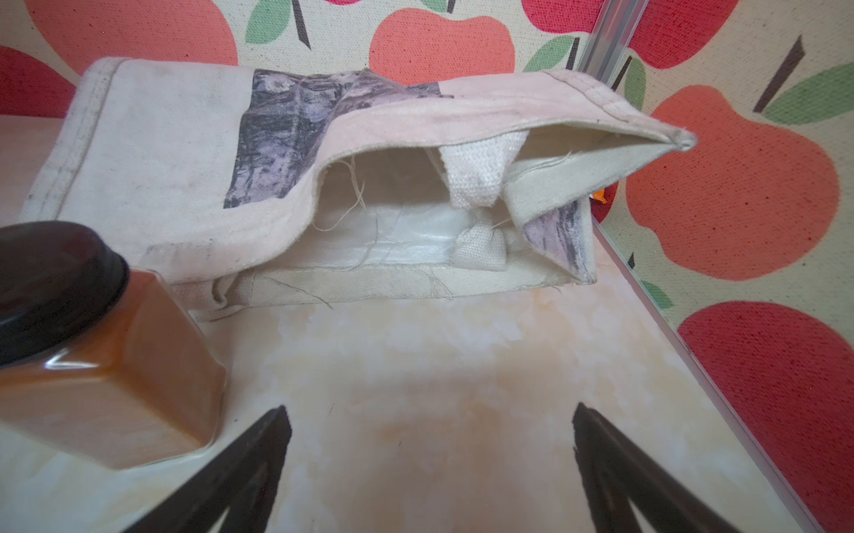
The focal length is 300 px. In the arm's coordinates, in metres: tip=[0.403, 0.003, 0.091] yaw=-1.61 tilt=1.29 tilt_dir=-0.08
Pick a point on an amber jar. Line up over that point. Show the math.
Amber jar: pixel (107, 360)
Spot straight below the gripper: (412, 490)
Error right in the image ≈ -0.104 m
Error up in the image ≈ 0.012 m
Image right, in the arm's axes = (cos(yaw), sin(yaw)) = (cos(-1.61), sin(-1.61)) = (-0.039, -0.999)
Image up, in the arm's axes = (-sin(yaw), cos(yaw)) = (0.999, -0.039)
Move = error right × image right + error up × image up = -0.104 × (-0.039, -0.999) + 0.012 × (0.999, -0.039) = (0.016, 0.103) m
Goal = tip + move = (0.403, 0.003) + (0.016, 0.103) = (0.419, 0.106) m
Length of the move = √(0.016² + 0.103²) = 0.104 m
Lined up before moving (within 0.02 m)? 0.104 ≥ 0.02, so no
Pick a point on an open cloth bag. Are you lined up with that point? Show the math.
Open cloth bag: pixel (185, 139)
Spot straight below the gripper: (412, 490)
Error right in the image ≈ -0.179 m
Error up in the image ≈ 0.175 m
Image right, in the arm's axes = (cos(yaw), sin(yaw)) = (cos(-1.61), sin(-1.61)) = (-0.039, -0.999)
Image up, in the arm's axes = (-sin(yaw), cos(yaw)) = (0.999, -0.039)
Move = error right × image right + error up × image up = -0.179 × (-0.039, -0.999) + 0.175 × (0.999, -0.039) = (0.182, 0.172) m
Goal = tip + move = (0.403, 0.003) + (0.182, 0.172) = (0.585, 0.175) m
Length of the move = √(0.182² + 0.172²) = 0.250 m
Lined up (within 0.02 m)? 0.250 ≥ 0.02, so no
